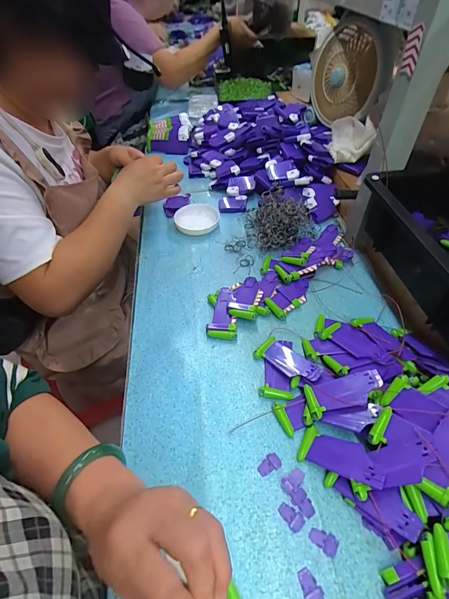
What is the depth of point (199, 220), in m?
0.66
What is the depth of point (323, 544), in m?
0.31
